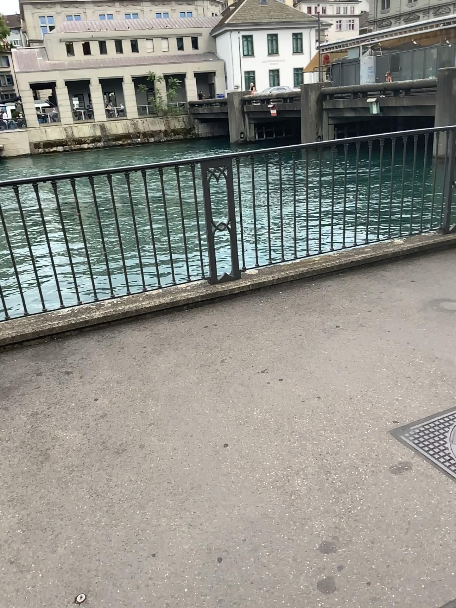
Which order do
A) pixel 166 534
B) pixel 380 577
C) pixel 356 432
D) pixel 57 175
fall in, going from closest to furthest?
pixel 380 577 → pixel 166 534 → pixel 356 432 → pixel 57 175

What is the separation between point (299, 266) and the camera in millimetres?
4586

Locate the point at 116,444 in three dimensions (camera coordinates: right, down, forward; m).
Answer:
(-0.54, 0.72, 2.47)

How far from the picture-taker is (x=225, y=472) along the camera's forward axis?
7.25 feet

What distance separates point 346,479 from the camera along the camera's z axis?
6.91 ft

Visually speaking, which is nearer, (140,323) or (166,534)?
(166,534)

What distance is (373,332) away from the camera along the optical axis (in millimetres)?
3387

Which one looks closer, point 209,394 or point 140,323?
point 209,394

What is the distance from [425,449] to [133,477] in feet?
4.24

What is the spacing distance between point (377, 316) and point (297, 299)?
680 mm

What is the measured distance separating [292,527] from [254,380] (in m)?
1.12

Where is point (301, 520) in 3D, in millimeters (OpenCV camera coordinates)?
(284, 846, 1922)

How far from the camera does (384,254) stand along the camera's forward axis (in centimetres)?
482

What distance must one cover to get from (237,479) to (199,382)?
0.87 meters

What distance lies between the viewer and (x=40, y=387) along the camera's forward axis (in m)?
3.06

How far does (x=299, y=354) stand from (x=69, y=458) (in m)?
1.50

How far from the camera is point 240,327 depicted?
3623 millimetres

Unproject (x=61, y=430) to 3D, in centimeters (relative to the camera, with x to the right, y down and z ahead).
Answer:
(-85, 69, 262)

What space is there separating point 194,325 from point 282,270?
1189mm

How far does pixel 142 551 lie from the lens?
1.86m

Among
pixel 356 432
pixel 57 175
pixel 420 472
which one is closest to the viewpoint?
pixel 420 472

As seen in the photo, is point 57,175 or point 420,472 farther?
point 57,175

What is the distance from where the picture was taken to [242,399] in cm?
276
